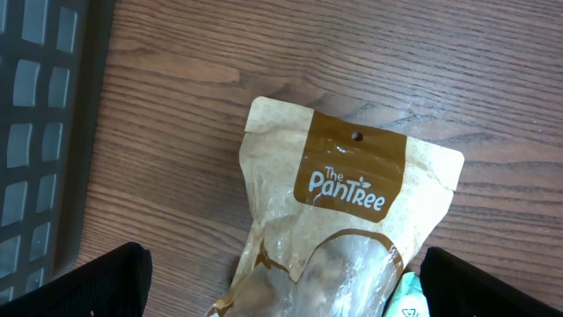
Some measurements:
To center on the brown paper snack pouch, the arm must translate right.
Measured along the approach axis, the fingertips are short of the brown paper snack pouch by nine centimetres.
